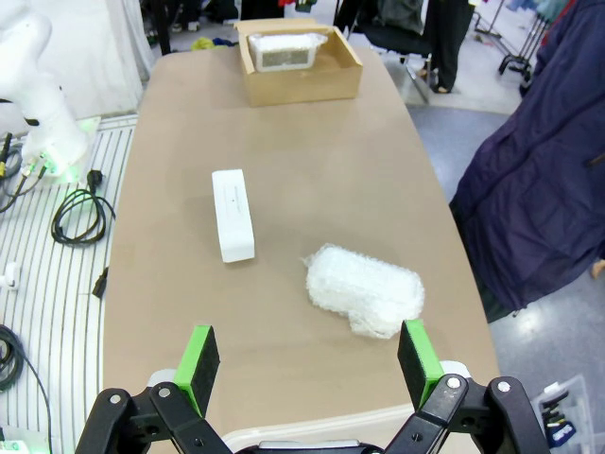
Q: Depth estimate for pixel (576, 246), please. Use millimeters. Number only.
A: 452
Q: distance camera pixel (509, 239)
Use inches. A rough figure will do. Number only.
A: 22
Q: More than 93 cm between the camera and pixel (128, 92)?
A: yes
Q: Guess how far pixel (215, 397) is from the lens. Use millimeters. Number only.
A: 415
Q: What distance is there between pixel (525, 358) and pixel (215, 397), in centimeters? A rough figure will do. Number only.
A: 156
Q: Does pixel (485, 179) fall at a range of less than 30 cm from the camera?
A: no
